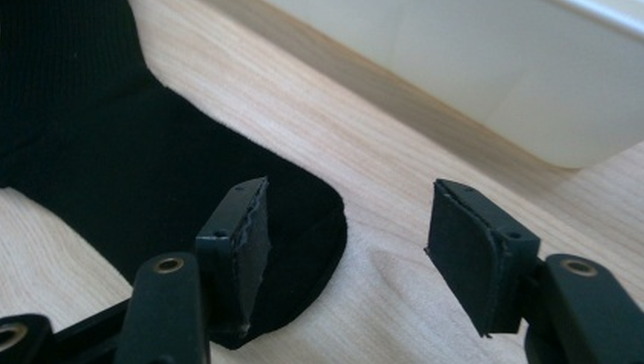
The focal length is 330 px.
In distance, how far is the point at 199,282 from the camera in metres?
0.064

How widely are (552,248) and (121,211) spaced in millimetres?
200

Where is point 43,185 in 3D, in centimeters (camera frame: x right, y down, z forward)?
(-13.6, 0.2, 16.1)

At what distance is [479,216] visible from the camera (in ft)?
0.260

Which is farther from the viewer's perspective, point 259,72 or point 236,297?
point 259,72

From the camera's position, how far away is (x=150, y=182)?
16.2 cm

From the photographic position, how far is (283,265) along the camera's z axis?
14.6 centimetres

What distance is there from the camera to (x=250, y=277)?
80 millimetres

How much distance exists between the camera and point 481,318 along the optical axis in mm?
77

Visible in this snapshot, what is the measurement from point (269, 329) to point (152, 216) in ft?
0.250

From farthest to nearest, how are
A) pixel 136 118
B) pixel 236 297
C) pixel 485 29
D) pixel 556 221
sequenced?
pixel 136 118 > pixel 556 221 > pixel 485 29 > pixel 236 297

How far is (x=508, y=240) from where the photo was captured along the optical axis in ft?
0.225

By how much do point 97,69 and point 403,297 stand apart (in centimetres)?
20.5

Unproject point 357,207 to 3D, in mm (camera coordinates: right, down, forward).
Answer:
(17, 12, 159)

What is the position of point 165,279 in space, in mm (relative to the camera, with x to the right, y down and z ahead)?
(-30, 19, 63)

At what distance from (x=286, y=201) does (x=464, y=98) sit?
10.1 centimetres

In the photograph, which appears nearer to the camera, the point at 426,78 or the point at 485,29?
the point at 485,29

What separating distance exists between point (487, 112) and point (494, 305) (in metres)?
0.116

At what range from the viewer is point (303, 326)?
0.446 ft

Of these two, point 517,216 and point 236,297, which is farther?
point 517,216

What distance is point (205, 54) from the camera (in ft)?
0.654

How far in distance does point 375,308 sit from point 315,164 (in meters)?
0.073

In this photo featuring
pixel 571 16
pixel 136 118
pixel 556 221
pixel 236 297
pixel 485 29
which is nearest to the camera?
pixel 236 297
